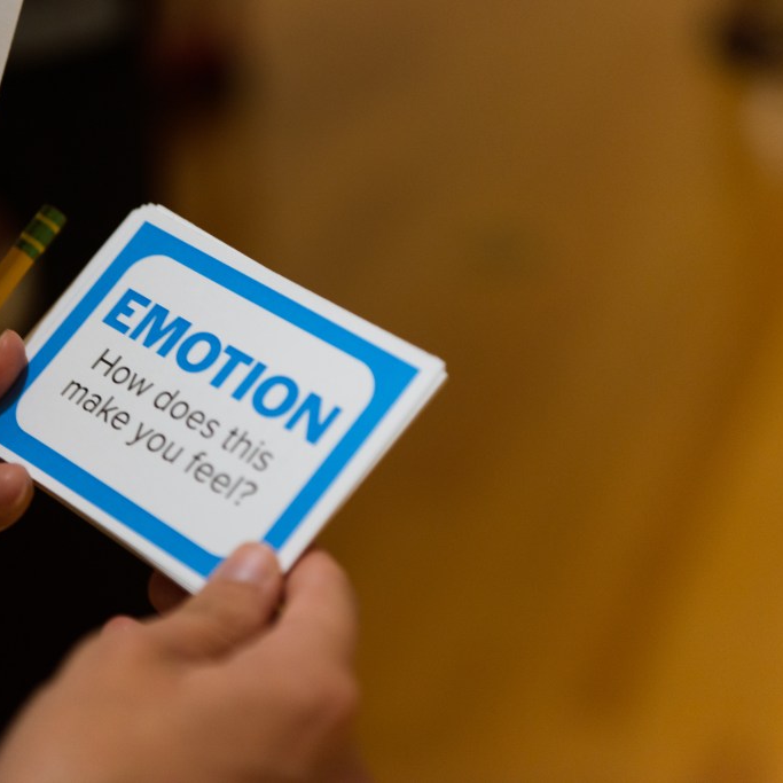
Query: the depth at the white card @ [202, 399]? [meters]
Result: It's about 0.376 m away.
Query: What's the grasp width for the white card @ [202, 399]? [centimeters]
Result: Probably around 10.3 cm.
